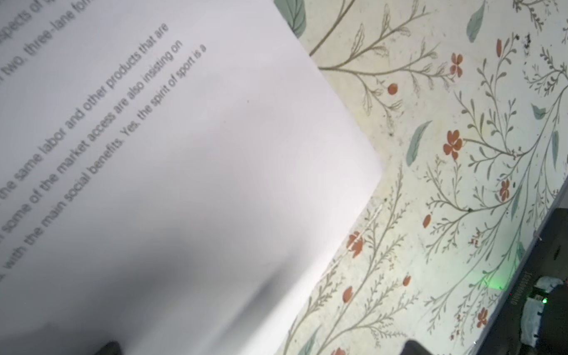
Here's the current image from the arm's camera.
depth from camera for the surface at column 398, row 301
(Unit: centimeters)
Roughly 16.8 centimeters.
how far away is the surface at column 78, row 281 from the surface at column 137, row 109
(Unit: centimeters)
About 5.6 centimeters apart.
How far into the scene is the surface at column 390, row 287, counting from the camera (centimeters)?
Around 16.5 centimeters.
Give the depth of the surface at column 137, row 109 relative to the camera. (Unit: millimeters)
It's roughly 93 millimeters from the lens.
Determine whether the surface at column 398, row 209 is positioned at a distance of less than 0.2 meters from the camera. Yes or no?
yes
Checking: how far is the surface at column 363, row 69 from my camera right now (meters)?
Around 0.149 meters.
